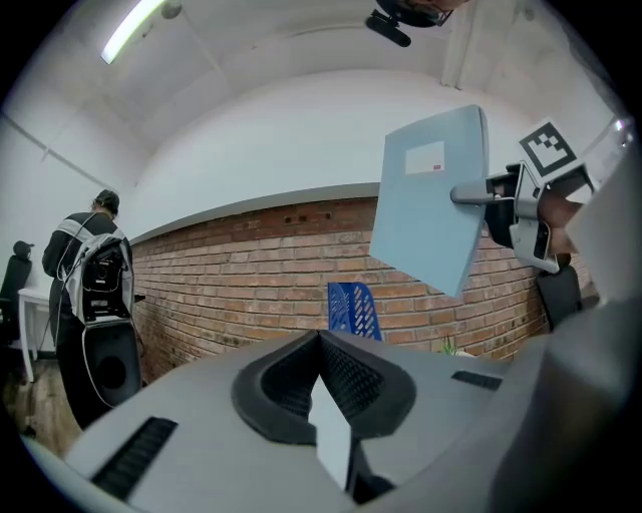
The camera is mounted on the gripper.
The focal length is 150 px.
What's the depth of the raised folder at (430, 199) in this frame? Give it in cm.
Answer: 23 centimeters.
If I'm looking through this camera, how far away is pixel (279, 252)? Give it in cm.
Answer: 66 centimeters.
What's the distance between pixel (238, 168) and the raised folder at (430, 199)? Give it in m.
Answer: 0.85 meters.
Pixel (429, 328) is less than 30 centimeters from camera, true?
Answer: No.
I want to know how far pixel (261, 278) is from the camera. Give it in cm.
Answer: 65 centimeters.
